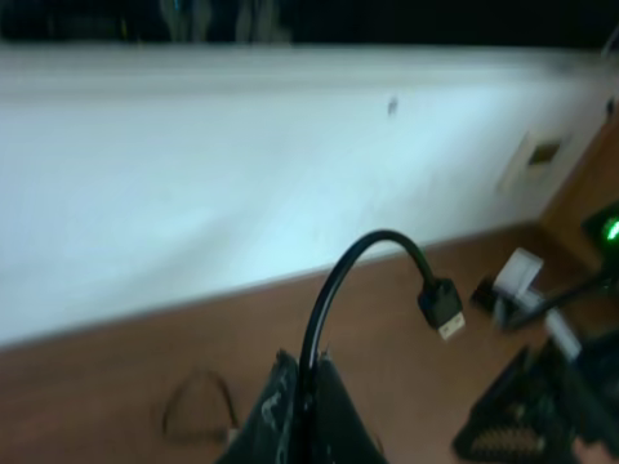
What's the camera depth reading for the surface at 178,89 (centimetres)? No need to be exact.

It's 45 cm away.

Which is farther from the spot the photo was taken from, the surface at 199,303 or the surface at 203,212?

It would be the surface at 199,303.

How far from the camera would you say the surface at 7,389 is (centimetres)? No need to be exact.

54 cm from the camera.

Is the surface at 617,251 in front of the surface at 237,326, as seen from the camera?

yes

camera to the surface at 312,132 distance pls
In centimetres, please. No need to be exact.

Somewhere near 57 cm.

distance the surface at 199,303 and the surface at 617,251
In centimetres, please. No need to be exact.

I get 58 cm.

